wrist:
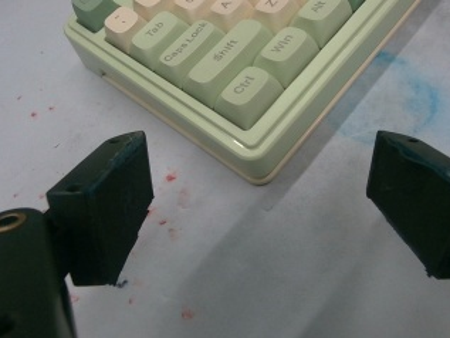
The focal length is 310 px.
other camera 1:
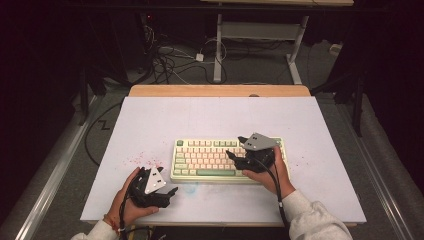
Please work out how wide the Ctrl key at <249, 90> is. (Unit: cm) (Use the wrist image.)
2.2 cm
